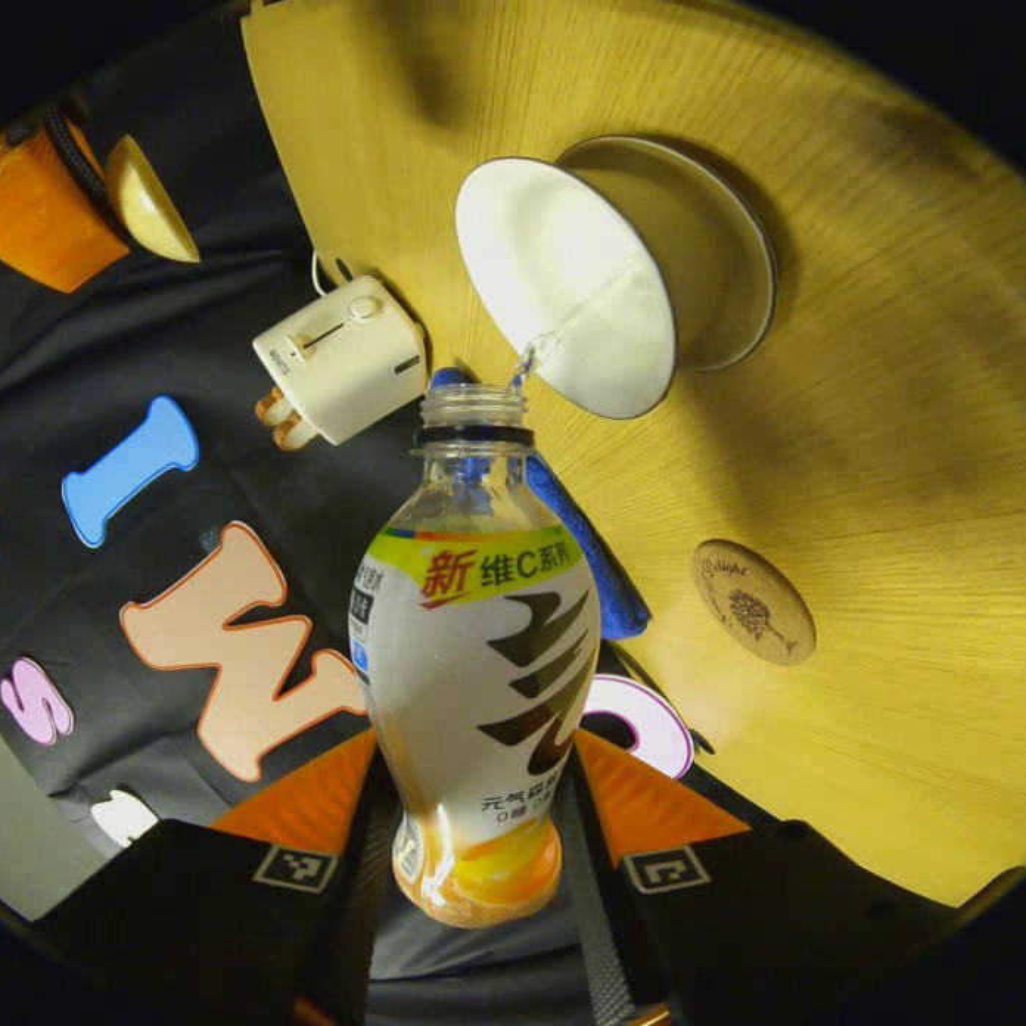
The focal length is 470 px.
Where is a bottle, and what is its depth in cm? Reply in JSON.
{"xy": [472, 599], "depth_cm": 8.7}
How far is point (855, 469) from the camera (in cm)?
12.9
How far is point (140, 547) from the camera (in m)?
0.640
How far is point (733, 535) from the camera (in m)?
0.233
